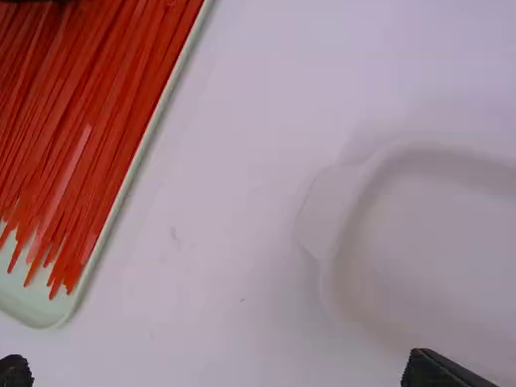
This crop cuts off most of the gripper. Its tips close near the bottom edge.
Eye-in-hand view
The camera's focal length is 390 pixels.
Sideways adjustment for the white shallow container @ column 438, row 246? Reply in plain English. Answer: From here, 0.154 m right.
Estimate how much forward motion is left before the fingertips come level with the white shallow container @ column 438, row 246. Reply in plain English. Answer: 0.168 m forward.
